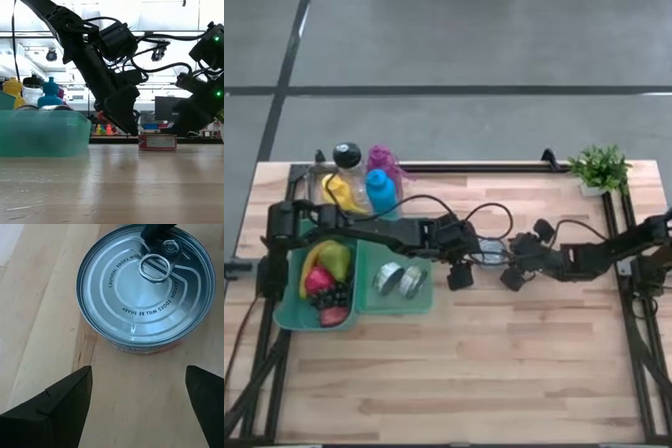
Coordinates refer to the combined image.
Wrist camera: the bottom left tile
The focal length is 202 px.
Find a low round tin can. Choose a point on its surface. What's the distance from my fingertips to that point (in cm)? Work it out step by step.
Where the fingertips would meet: pixel (140, 373), depth ≈ 11.0 cm
Low round tin can: pixel (146, 286), depth ≈ 12.1 cm
Forward = object depth − fingertip depth = 12.1 − 11.0 = 1.1 cm
Right of the fingertips ≈ 0.5 cm
Down from the fingertips ≈ -5.0 cm
Straight-line distance = √(forward² + right² + down²) = √(1.1² + 0.5² + (-5.0)²) = 5.1 cm
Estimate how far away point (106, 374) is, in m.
0.145
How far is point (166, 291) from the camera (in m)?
0.119
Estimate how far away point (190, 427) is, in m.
0.131
